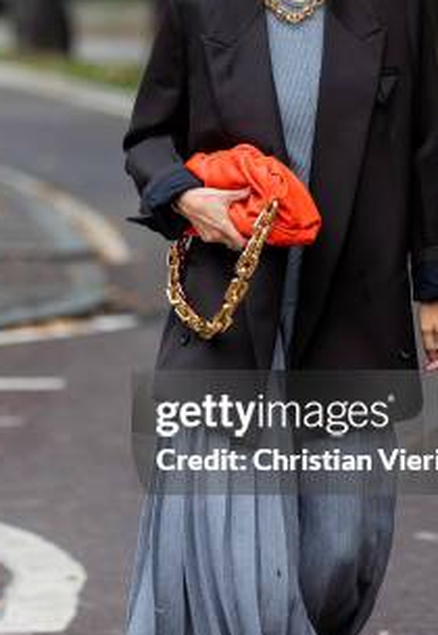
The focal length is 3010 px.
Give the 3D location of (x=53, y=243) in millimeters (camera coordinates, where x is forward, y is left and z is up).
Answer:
(18009, 992, 443)

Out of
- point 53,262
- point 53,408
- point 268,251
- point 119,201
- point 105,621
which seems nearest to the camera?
point 268,251

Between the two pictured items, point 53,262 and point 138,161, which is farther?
point 53,262

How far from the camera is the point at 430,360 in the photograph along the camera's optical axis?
19.4 feet

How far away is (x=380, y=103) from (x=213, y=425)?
0.69 metres

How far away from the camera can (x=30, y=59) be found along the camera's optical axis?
134 feet

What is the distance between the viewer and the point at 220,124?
5737 millimetres

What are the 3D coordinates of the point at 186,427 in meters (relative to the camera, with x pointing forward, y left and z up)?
(5.67, 0.06, -0.21)

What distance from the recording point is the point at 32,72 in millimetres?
37447

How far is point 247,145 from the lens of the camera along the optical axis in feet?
18.6

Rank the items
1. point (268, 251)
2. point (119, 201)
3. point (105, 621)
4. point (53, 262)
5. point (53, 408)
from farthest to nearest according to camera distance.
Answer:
point (119, 201) → point (53, 262) → point (53, 408) → point (105, 621) → point (268, 251)

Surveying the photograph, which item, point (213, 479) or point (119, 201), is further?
point (119, 201)

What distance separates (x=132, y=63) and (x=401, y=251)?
120ft

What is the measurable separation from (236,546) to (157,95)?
0.89 m

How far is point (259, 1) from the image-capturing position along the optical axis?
578 centimetres

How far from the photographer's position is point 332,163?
5.69 meters

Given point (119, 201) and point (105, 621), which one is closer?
point (105, 621)

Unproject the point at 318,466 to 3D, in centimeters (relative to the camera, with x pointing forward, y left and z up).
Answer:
(569, -19, -28)

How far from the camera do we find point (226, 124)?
5733mm

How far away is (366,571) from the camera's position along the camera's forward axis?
576 centimetres

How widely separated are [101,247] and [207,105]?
12.5 metres

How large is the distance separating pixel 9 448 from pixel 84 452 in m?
0.29

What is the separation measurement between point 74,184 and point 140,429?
16.8m
